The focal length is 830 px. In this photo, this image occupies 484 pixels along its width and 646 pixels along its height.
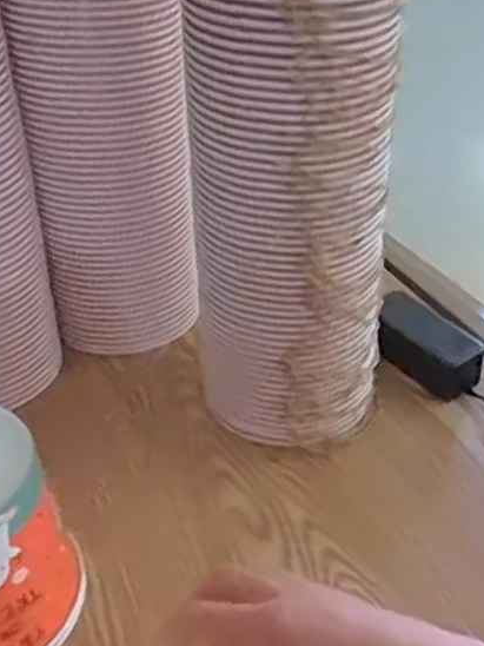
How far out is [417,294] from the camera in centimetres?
96.7

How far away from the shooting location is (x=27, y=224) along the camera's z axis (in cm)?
76.5

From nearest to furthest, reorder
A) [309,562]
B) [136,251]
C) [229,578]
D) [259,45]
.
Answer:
1. [229,578]
2. [259,45]
3. [309,562]
4. [136,251]

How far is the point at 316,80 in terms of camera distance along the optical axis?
1.849 ft

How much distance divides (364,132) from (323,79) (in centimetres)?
5.4

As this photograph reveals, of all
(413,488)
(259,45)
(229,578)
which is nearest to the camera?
(229,578)

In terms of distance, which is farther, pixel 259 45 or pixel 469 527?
pixel 469 527

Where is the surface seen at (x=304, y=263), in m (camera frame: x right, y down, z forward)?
(0.050, -0.048, 0.656)

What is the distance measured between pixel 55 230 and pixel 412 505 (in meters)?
0.428

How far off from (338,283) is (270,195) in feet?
0.303

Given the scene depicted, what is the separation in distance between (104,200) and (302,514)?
0.351 m

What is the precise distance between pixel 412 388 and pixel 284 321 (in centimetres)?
20.6

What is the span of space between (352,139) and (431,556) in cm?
35.9

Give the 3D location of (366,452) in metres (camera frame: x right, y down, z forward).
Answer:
(0.118, 0.121, 0.772)

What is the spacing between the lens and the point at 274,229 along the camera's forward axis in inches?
26.00

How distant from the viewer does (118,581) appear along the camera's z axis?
668 millimetres

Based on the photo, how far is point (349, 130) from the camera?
1.914 feet

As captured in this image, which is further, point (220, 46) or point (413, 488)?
point (413, 488)

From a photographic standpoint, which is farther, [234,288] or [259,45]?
[234,288]

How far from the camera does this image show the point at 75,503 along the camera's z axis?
72.1 centimetres

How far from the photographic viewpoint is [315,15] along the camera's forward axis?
21.18 inches

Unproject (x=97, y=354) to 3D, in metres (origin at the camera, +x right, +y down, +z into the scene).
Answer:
(-0.149, 0.032, 0.886)

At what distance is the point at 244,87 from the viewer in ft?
1.984
